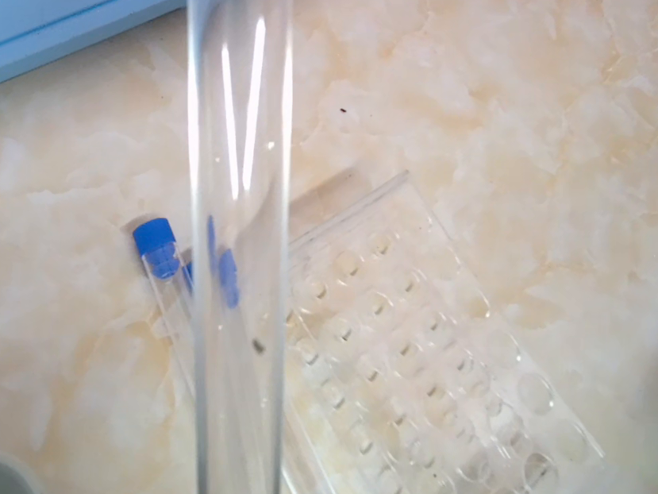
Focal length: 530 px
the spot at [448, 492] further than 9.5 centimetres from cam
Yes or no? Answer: yes
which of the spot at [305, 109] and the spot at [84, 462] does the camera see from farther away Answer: the spot at [305, 109]
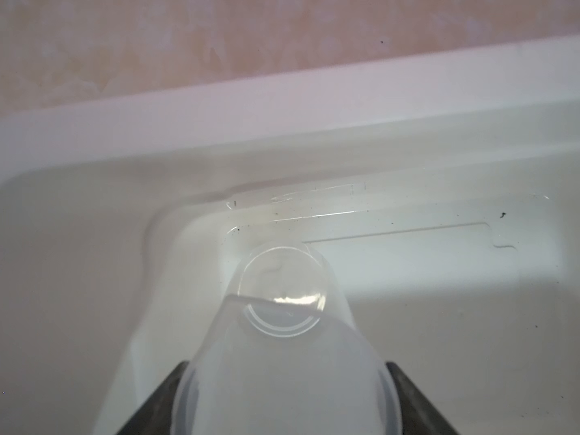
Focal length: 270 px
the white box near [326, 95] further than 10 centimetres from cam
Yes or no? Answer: no
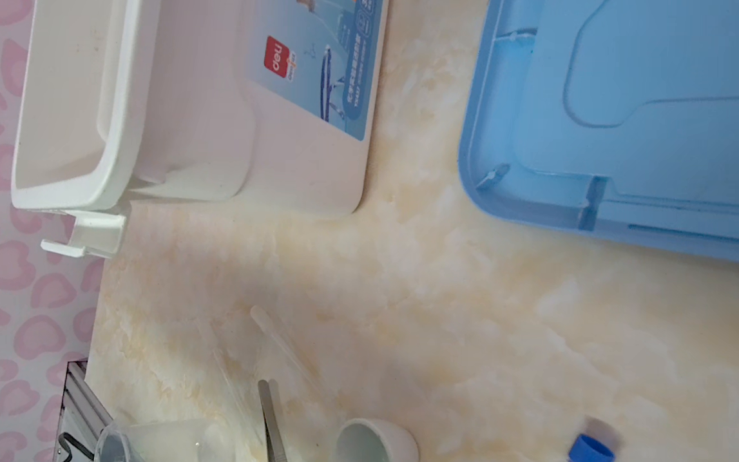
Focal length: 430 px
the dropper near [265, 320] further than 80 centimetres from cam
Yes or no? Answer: no
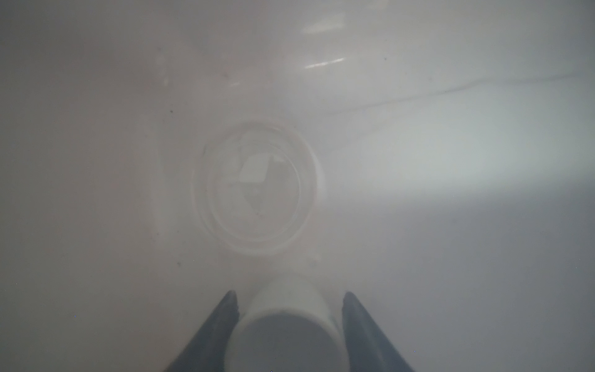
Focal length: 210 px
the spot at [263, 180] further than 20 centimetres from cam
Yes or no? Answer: no
